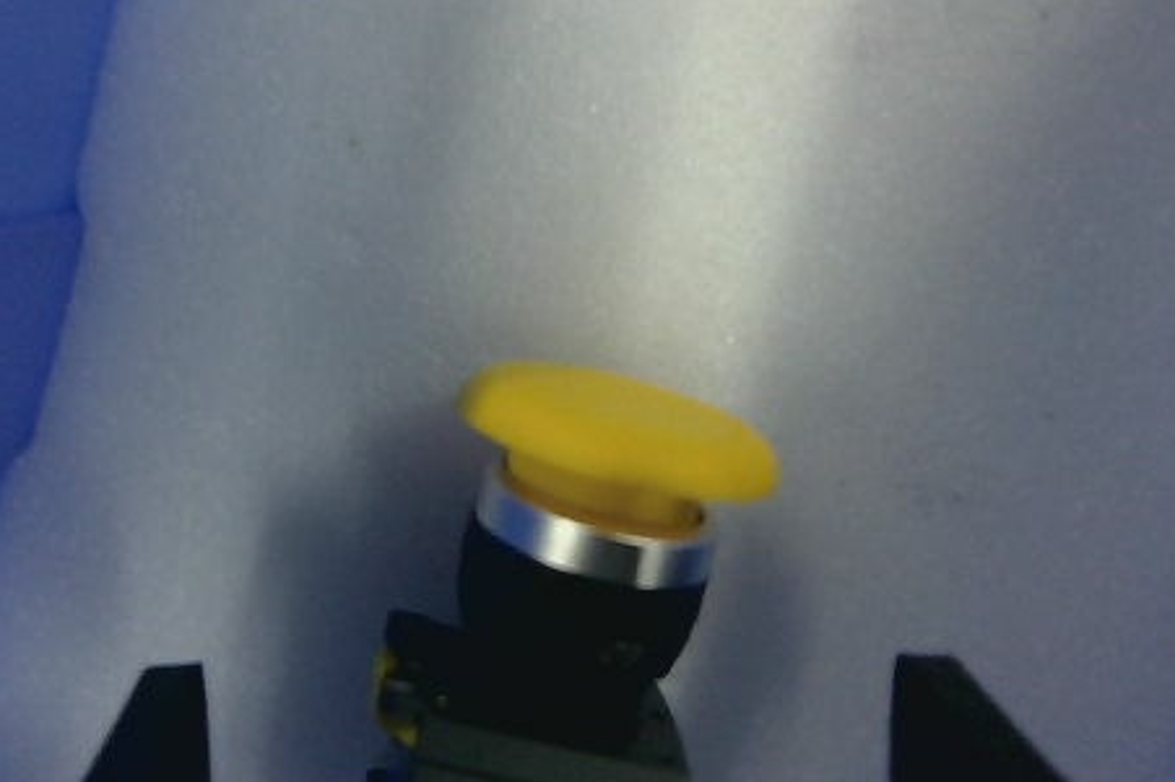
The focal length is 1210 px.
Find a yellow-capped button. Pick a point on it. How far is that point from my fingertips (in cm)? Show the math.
Where the fingertips would meet: pixel (543, 697), depth ≈ 16.0 cm
Yellow-capped button: pixel (609, 450), depth ≈ 15.1 cm
Ahead = object depth − fingertip depth = 15.1 − 16.0 = -0.9 cm
Right of the fingertips ≈ 0.8 cm
Down from the fingertips ≈ -3.4 cm
Distance = √(ahead² + right² + down²) = √((-0.9)² + 0.8² + (-3.4)²) = 3.6 cm
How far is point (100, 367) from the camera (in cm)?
17.5
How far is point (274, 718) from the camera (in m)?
0.18
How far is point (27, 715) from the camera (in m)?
0.18
